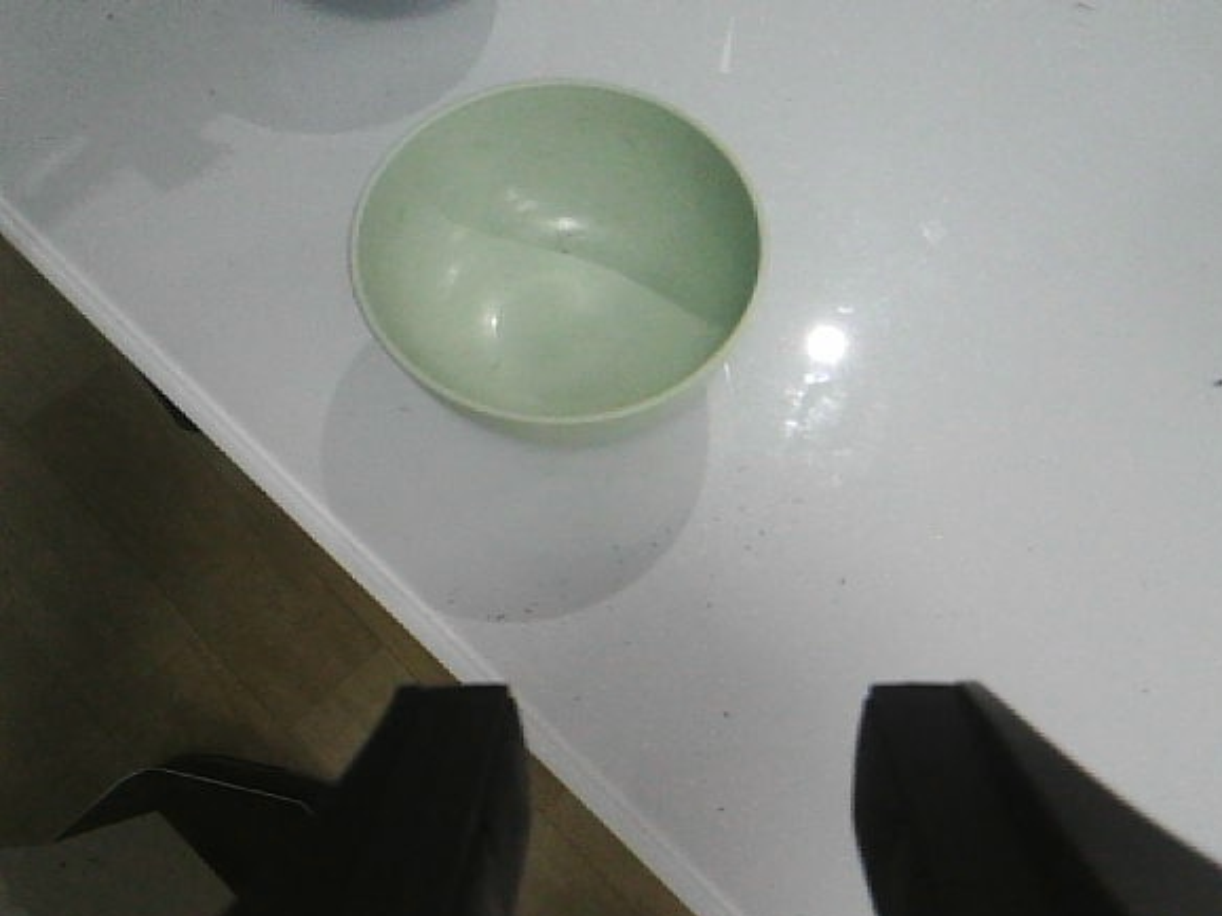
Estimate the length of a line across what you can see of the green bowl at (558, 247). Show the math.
Physical size ≈ 12.9 cm
Opposite edges: (353, 253), (758, 253)
Size in the image = 758 - 353 = 405 px
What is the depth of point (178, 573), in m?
1.115
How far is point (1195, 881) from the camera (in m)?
0.075
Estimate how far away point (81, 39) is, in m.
0.434
